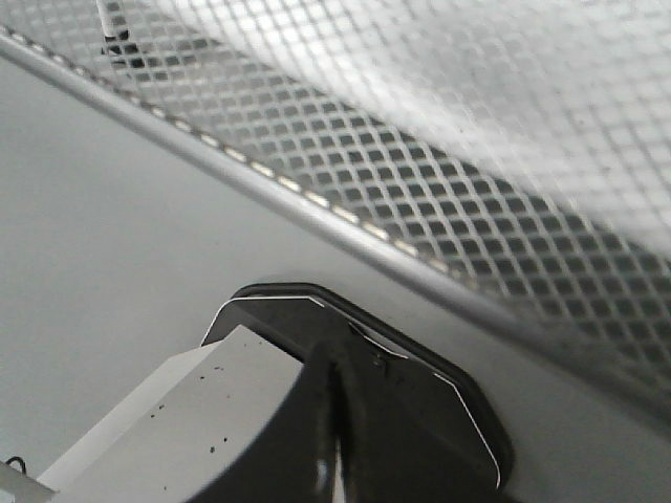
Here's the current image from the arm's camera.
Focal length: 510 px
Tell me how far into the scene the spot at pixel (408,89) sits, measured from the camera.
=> It's about 18.8 cm away.
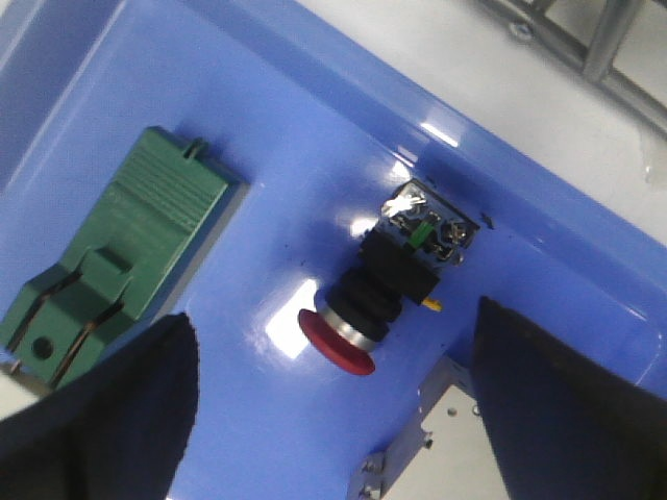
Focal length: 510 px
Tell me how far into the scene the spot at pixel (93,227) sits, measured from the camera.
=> It's about 21.4 cm away.
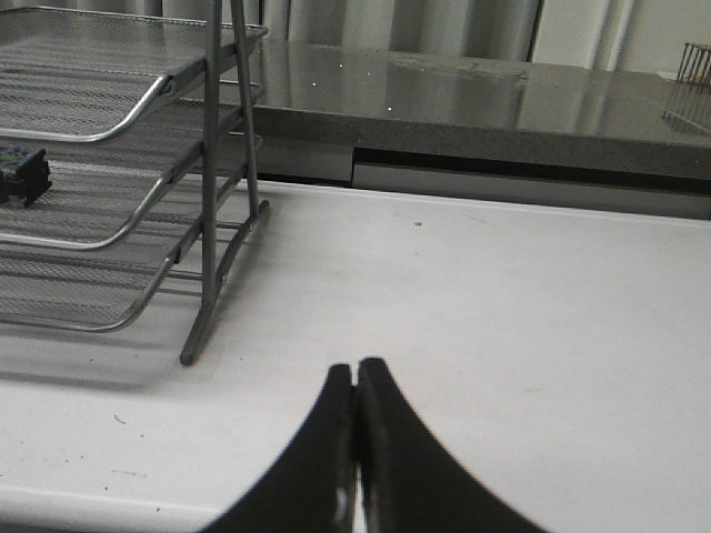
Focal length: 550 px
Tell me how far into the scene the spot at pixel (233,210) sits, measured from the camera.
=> It's about 59.6 cm away.
